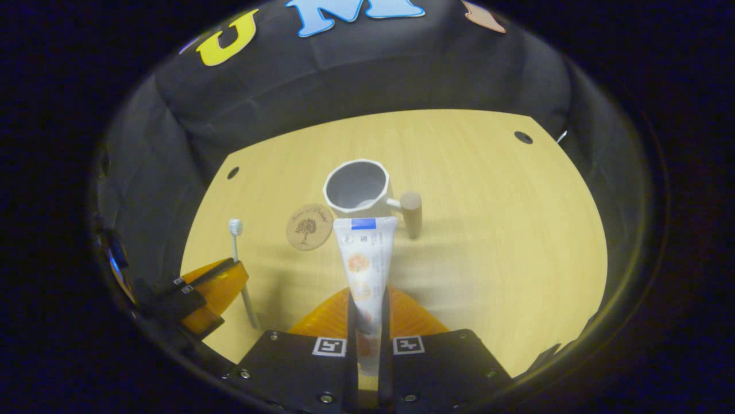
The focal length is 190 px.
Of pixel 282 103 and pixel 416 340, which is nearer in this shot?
pixel 416 340

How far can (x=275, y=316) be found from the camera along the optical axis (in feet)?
0.777

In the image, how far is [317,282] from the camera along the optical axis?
0.254 meters

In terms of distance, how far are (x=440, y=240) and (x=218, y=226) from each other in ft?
1.517

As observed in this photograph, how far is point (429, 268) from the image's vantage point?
0.756 ft

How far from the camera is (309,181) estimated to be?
0.351m

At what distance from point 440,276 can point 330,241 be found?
166 millimetres

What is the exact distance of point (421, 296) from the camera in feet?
0.707

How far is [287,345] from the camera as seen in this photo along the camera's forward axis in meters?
0.065

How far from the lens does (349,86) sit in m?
0.391

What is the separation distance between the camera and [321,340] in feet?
0.240

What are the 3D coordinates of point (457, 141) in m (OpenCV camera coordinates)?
(0.206, -0.205, 0.335)

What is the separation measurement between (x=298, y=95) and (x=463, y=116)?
1.578 feet

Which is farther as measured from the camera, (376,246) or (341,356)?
(376,246)

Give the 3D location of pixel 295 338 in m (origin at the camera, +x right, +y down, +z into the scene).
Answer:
(-0.032, 0.062, 0.071)

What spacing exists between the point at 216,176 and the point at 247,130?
0.837 ft
